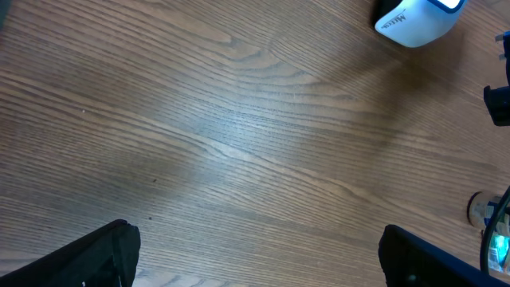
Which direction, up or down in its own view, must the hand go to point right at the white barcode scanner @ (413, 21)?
up
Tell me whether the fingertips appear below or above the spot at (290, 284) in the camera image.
above
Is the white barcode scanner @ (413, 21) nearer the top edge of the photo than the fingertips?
yes
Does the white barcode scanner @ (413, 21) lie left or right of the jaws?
right
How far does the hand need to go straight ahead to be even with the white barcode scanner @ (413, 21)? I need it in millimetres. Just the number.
299
